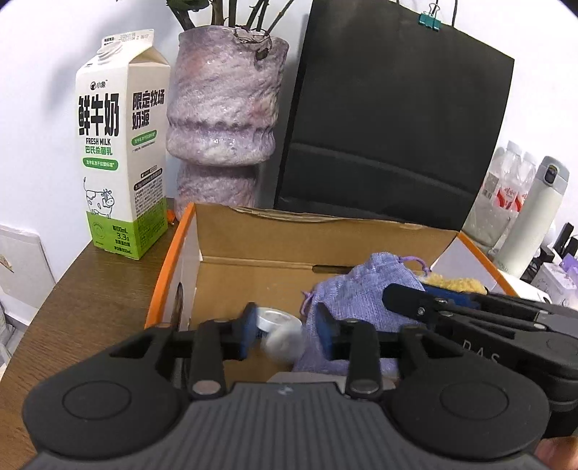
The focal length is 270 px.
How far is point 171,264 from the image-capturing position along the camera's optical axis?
0.166 m

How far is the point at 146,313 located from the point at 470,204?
393 millimetres

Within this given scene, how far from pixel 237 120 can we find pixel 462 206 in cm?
29.3

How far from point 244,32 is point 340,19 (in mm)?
99

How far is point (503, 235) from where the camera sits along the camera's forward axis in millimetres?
354

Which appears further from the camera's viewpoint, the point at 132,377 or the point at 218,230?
the point at 218,230

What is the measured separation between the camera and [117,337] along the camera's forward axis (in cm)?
18.2

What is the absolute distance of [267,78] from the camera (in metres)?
0.237

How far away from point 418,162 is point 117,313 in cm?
35.4

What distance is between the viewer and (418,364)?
0.066 m

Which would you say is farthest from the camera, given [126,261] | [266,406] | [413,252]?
[413,252]

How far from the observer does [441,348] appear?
0.077 m

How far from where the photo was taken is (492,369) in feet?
0.176

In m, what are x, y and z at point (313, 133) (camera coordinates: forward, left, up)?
(0.268, -0.028, 0.114)

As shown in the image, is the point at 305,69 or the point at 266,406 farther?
the point at 305,69

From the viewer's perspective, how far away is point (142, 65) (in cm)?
17.1

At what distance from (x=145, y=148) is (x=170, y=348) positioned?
211mm

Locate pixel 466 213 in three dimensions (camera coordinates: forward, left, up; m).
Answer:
(0.302, -0.240, 0.038)

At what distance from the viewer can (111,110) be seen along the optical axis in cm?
17.3

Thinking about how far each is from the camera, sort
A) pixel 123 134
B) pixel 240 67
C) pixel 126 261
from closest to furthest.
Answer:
pixel 123 134
pixel 240 67
pixel 126 261

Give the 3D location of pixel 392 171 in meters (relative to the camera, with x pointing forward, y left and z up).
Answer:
(0.290, -0.122, 0.082)

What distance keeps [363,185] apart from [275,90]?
5.76 inches

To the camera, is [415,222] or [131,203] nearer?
[131,203]
